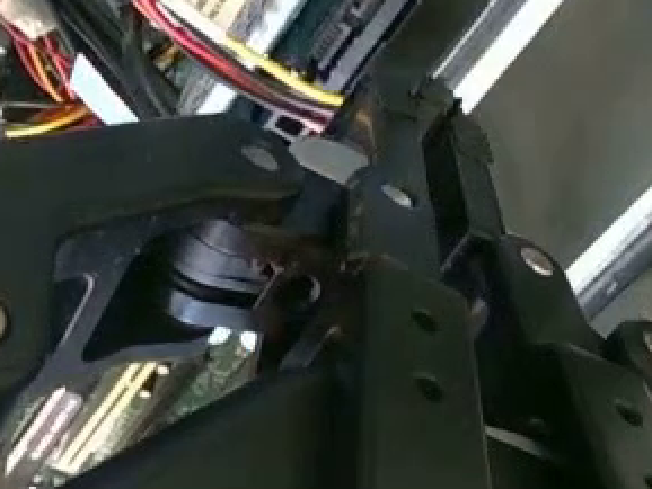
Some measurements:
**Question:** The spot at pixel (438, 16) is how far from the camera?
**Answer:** 16.6 centimeters

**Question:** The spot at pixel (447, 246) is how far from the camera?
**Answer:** 13.0 centimeters

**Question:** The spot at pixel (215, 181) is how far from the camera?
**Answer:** 10.2 centimeters

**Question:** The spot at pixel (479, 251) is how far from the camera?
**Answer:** 12.8 centimeters

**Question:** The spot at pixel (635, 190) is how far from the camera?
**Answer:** 18.5 centimeters

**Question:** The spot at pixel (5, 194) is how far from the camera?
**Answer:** 8.4 centimeters

